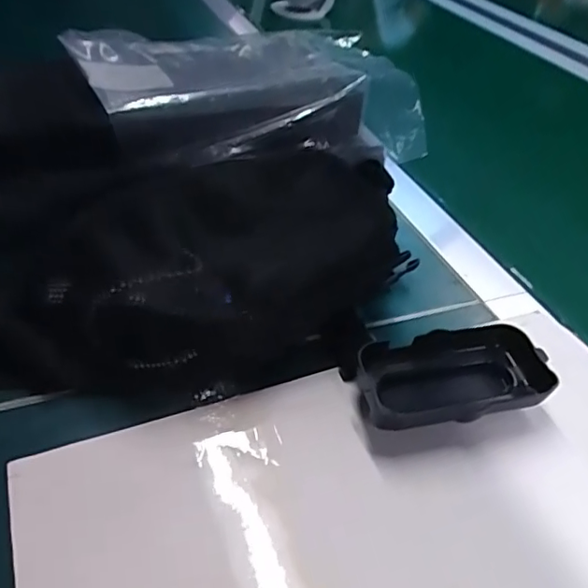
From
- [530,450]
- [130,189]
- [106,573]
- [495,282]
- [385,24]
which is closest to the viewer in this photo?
[106,573]

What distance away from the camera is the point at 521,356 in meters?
0.341

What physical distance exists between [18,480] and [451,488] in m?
0.218

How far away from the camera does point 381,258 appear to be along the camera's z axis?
40.0 centimetres

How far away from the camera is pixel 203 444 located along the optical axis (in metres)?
0.295

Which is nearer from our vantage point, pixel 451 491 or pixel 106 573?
pixel 106 573

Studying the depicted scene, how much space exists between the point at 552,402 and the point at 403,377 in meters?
0.084

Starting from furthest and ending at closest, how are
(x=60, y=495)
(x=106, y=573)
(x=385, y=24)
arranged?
(x=385, y=24) → (x=60, y=495) → (x=106, y=573)

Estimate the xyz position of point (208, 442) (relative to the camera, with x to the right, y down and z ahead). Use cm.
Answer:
(-4.5, 7.8, 29.6)

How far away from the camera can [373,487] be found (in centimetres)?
29.0

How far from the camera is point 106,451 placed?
0.292 meters

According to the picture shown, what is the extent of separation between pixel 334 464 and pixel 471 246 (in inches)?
8.93

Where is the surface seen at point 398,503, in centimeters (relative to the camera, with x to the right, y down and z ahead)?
(5.3, 10.6, 28.5)

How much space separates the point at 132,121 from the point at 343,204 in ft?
0.501

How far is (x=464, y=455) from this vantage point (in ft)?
0.998

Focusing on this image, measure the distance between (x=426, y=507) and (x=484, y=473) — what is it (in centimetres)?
3.9

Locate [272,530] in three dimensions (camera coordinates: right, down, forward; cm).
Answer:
(-1.0, 11.2, 26.6)

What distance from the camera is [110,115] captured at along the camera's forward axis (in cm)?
36.8

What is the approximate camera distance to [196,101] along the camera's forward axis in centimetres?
38.6

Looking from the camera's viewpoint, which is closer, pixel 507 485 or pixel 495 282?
pixel 507 485

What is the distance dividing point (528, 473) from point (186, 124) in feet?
1.019

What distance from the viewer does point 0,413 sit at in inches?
11.88
